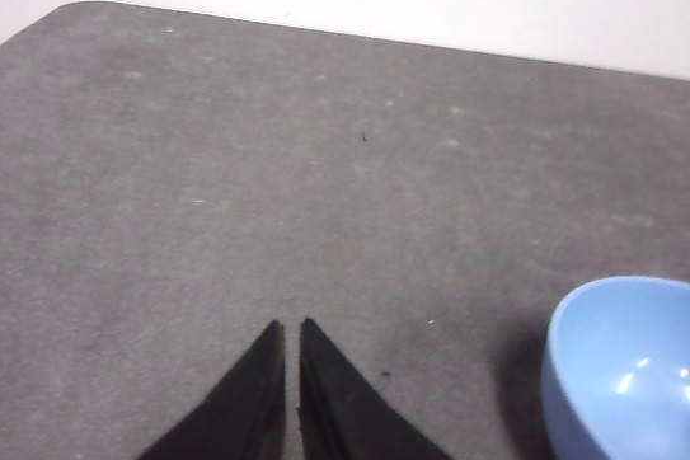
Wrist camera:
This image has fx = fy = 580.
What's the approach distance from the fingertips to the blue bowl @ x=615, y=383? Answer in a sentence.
The forward offset of the blue bowl @ x=615, y=383 from the gripper's fingertips along the tool axis is 11.7cm.
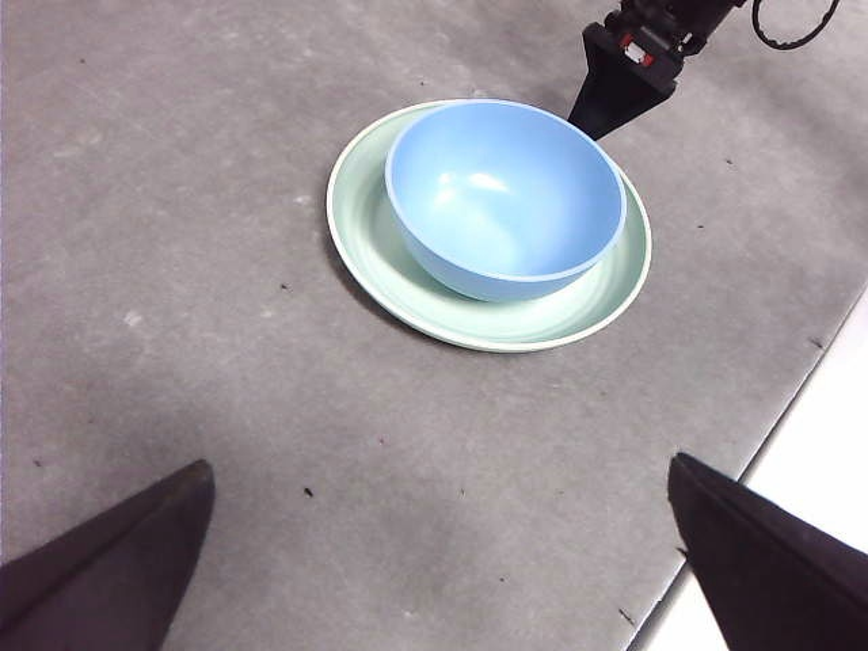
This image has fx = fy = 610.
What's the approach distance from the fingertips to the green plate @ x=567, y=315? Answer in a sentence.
The forward offset of the green plate @ x=567, y=315 from the gripper's fingertips along the tool axis is 24.3cm.
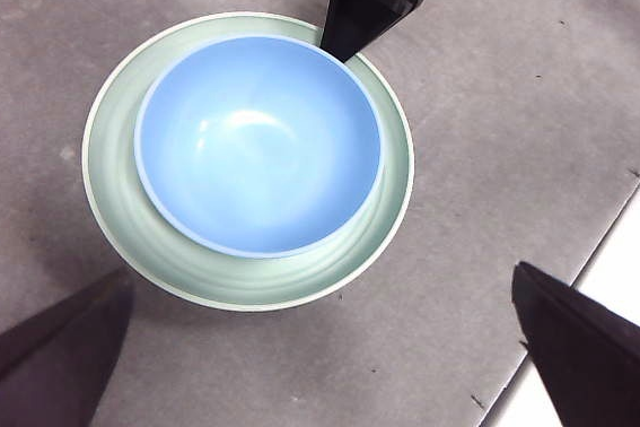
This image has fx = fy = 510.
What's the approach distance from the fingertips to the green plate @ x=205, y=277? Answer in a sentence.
The forward offset of the green plate @ x=205, y=277 from the gripper's fingertips along the tool axis is 12.3cm.
